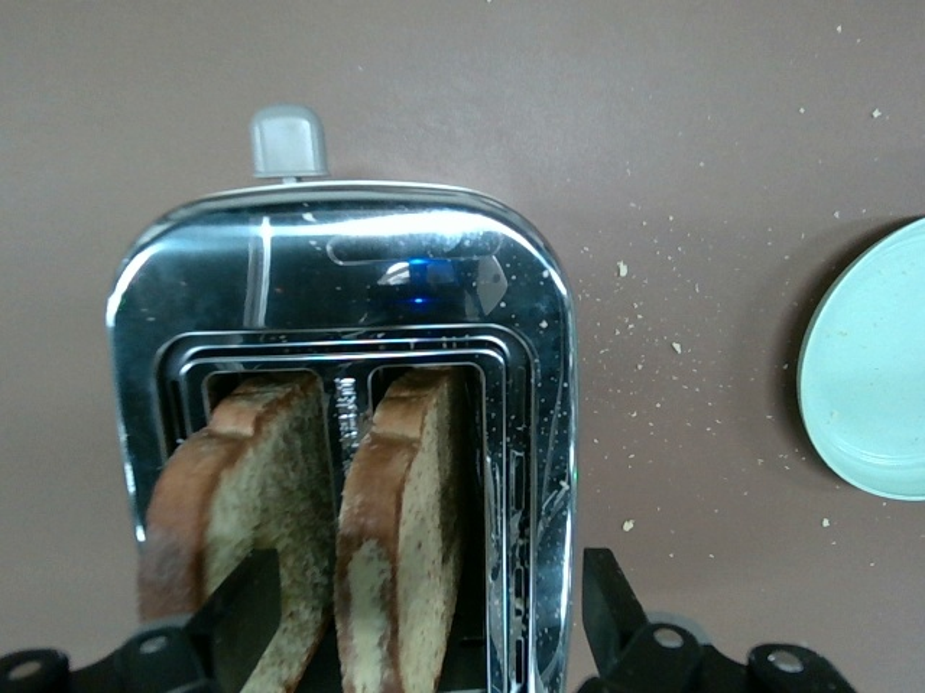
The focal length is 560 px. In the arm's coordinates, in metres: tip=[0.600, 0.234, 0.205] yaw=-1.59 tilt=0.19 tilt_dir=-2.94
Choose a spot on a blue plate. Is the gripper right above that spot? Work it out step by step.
Blue plate: at (862, 360)
Spot straight below the gripper: (432, 553)
Gap right in the picture ≈ 0.287 m
Gap up in the picture ≈ -0.006 m (as if seen from straight overhead; perspective puts the point's pixel above the landing spot)
Picture right, in the arm's axes = (cos(yaw), sin(yaw)) = (cos(-1.59), sin(-1.59)) = (-0.019, -1.000)
Picture up, in the arm's axes = (-sin(yaw), cos(yaw)) = (1.000, -0.019)
Move = gap right * picture right + gap up * picture up = 0.287 * (-0.019, -1.000) + (-0.006) * (1.000, -0.019) = (-0.011, -0.287) m
New position = tip + move = (0.600, 0.234) + (-0.011, -0.287) = (0.589, -0.053) m
Distance to move = sqrt((-0.011)^2 + (-0.287)^2) = 0.287 m
Lined up (within 0.02 m)? 0.287 >= 0.02, so no
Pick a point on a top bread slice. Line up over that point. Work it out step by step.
Top bread slice: at (246, 487)
Spot straight below the gripper: (432, 553)
Gap right in the picture ≈ -0.053 m
Gap up in the picture ≈ 0.025 m
Picture right, in the arm's axes = (cos(yaw), sin(yaw)) = (cos(-1.59), sin(-1.59)) = (-0.019, -1.000)
Picture up, in the arm's axes = (-sin(yaw), cos(yaw)) = (1.000, -0.019)
Move = gap right * picture right + gap up * picture up = -0.053 * (-0.019, -1.000) + 0.025 * (1.000, -0.019) = (0.026, 0.053) m
New position = tip + move = (0.600, 0.234) + (0.026, 0.053) = (0.626, 0.287) m
Distance to move = sqrt(0.026^2 + 0.053^2) = 0.059 m
Already lined up (within 0.02 m)? 0.059 >= 0.02, so no
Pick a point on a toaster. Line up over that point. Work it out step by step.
Toaster: at (354, 282)
Spot straight below the gripper: (432, 553)
Gap right in the picture ≈ -0.021 m
Gap up in the picture ≈ 0.081 m
Picture right, in the arm's axes = (cos(yaw), sin(yaw)) = (cos(-1.59), sin(-1.59)) = (-0.019, -1.000)
Picture up, in the arm's axes = (-sin(yaw), cos(yaw)) = (1.000, -0.019)
Move = gap right * picture right + gap up * picture up = -0.021 * (-0.019, -1.000) + 0.081 * (1.000, -0.019) = (0.081, 0.019) m
New position = tip + move = (0.600, 0.234) + (0.081, 0.019) = (0.681, 0.253) m
Distance to move = sqrt(0.081^2 + 0.019^2) = 0.083 m
Already lined up (within 0.02 m)? 0.083 >= 0.02, so no
